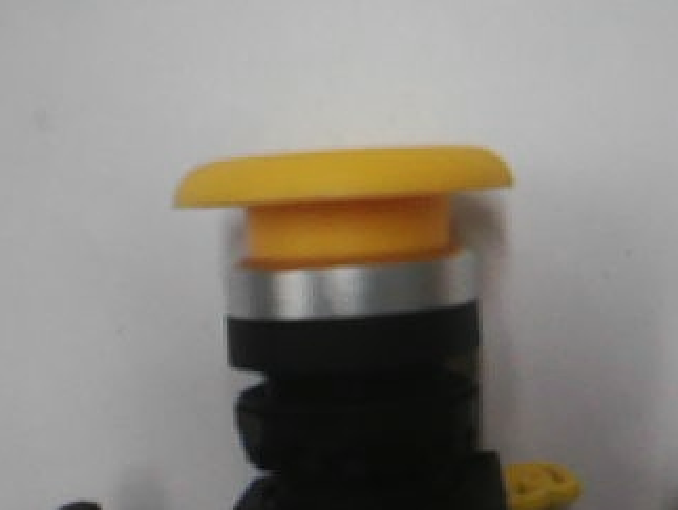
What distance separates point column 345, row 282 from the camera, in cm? 9.7 cm or so.
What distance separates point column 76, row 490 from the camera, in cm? 12.9 cm or so.
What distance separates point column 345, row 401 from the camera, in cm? 10.0 cm or so.
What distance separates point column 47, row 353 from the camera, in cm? 13.0 cm or so.
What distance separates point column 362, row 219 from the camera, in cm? 9.9 cm or so.
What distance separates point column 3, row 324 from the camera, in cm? 13.1 cm or so.
